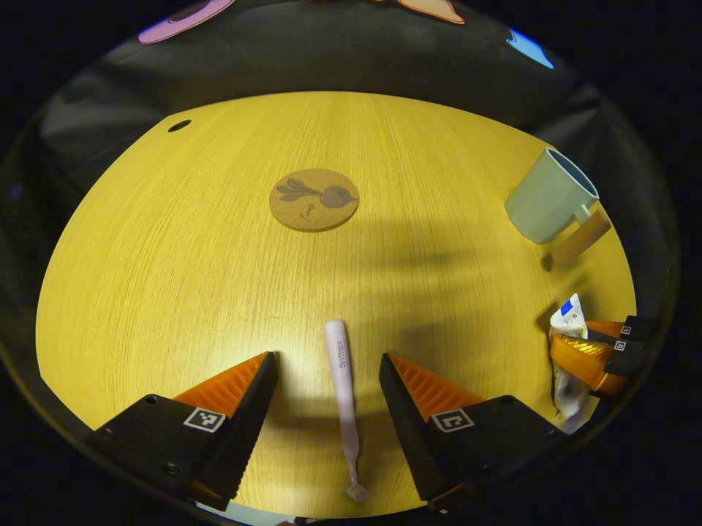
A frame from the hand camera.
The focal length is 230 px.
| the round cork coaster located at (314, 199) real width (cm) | 8.6 |
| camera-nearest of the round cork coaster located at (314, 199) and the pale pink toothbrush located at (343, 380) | pale pink toothbrush |
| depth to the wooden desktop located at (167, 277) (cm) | 18.0 |
